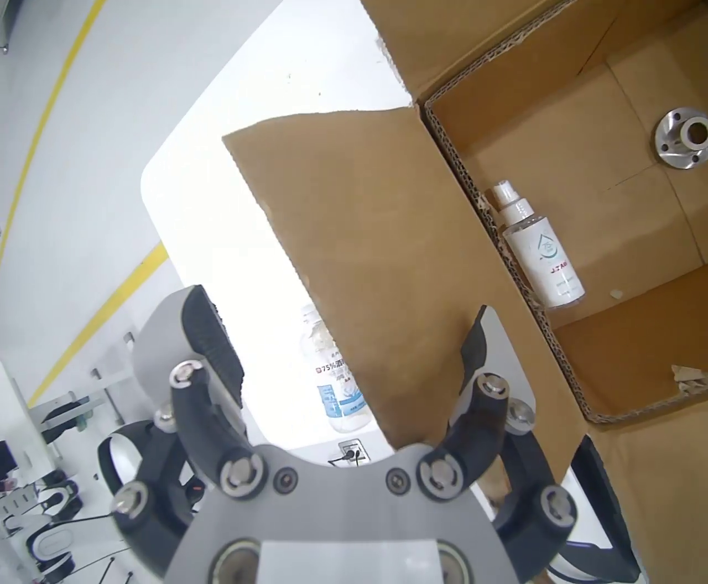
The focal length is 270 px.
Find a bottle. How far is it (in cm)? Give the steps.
Location: (534, 244)
Edge pixels: (500, 182), (568, 304)
Size in the image = √((568 − 500)² + (304 − 182)²) = 140 px
Real size ≈ 13.5 cm
Distance from the camera = focal length × real size ÷ size in the image = 270 × 13.5 ÷ 140 = 26.0 cm
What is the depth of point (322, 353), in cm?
33.7
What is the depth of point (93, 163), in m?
1.446
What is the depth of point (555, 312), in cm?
27.9
